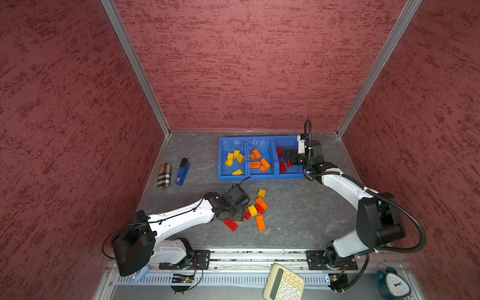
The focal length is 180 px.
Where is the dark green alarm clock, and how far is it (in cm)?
(392, 285), 67.2 cm
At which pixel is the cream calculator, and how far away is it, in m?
(282, 283), 0.692 m
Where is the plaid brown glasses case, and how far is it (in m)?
(165, 170), 1.001 m
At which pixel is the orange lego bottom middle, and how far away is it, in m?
(260, 221), 0.857 m
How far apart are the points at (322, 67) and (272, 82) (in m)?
0.255
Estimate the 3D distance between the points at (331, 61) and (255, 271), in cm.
102.2
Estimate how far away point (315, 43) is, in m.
0.825
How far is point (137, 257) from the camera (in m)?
0.412
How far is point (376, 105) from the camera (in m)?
0.931
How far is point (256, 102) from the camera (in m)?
1.083
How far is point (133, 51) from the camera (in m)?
0.854
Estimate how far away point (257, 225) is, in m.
0.845
